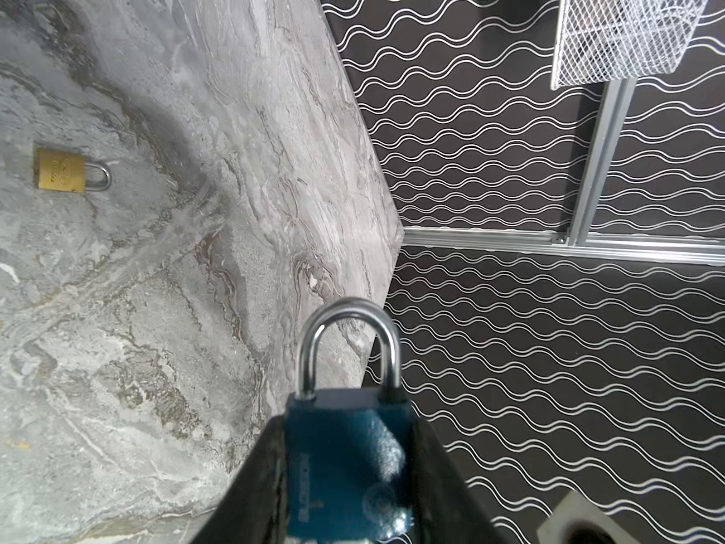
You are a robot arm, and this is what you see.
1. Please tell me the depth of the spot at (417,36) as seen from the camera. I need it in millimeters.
470 millimetres
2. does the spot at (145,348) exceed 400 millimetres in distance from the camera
No
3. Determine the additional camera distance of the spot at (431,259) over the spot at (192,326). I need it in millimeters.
541 millimetres
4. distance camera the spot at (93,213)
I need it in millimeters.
222 millimetres
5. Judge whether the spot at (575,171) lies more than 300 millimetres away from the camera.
Yes
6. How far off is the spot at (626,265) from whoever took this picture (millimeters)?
663 millimetres
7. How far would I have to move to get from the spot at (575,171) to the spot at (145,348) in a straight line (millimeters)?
720 millimetres
